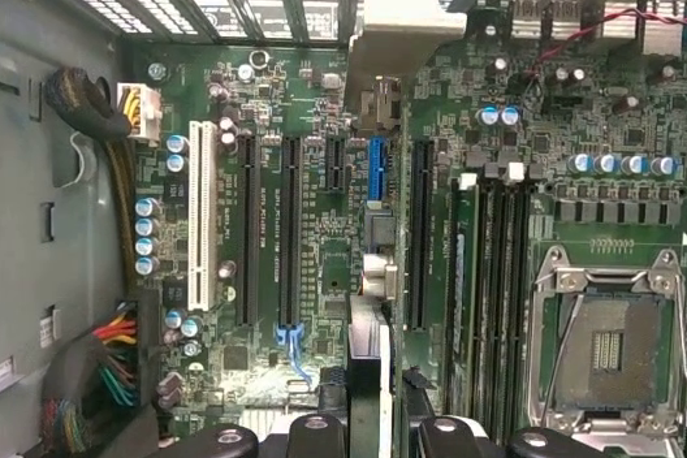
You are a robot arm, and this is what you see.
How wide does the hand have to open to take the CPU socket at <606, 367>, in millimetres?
78
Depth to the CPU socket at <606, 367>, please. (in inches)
9.9
